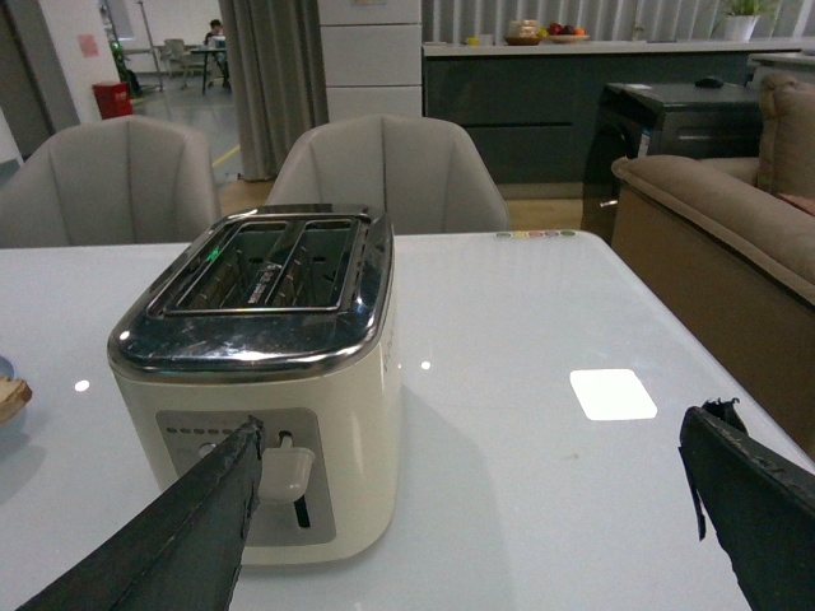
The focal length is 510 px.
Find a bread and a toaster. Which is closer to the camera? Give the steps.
Bread: at (15, 393), depth ≈ 44.3 cm
Toaster: at (268, 323), depth ≈ 26.9 cm
Depths: 26.9 < 44.3
Answer: toaster
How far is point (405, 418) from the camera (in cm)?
48.7
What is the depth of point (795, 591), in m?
0.073
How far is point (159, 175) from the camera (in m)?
1.003
